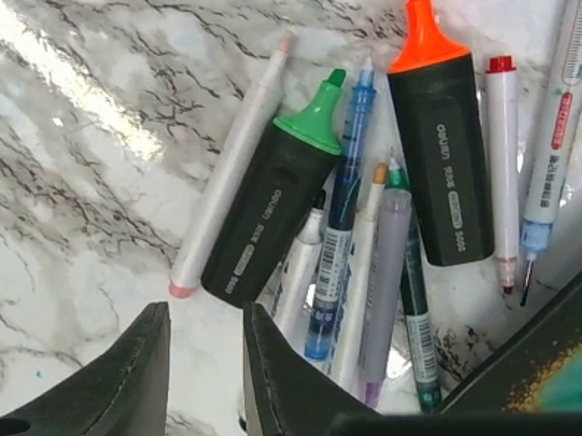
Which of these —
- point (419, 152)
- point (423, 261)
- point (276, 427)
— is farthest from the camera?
point (423, 261)

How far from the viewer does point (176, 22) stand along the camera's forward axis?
214 millimetres

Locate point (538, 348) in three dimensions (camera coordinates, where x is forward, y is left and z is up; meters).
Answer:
(0.214, -0.088, -0.047)

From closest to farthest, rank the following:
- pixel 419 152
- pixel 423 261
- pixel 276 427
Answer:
pixel 276 427 < pixel 419 152 < pixel 423 261

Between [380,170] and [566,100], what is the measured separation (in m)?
0.063

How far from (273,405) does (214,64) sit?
0.528 feet

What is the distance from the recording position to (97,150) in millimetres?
230

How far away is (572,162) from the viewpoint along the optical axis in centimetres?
21.5

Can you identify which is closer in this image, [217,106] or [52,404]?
[52,404]

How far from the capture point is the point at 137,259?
242 millimetres

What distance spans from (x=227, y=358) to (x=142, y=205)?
77 mm

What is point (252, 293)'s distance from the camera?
230 millimetres

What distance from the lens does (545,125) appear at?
0.205 m

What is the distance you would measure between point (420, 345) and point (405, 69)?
10.5 cm

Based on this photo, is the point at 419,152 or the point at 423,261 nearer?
the point at 419,152

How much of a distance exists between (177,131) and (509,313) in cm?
14.7

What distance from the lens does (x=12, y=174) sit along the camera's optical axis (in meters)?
0.237

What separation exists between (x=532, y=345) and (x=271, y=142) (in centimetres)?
11.7

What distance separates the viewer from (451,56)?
195mm

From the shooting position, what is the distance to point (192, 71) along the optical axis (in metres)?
0.218

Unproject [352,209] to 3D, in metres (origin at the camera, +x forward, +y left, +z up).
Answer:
(0.220, -0.023, 0.003)

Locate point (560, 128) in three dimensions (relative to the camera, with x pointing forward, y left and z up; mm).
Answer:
(202, -89, 29)

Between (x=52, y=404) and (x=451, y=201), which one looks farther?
(x=451, y=201)
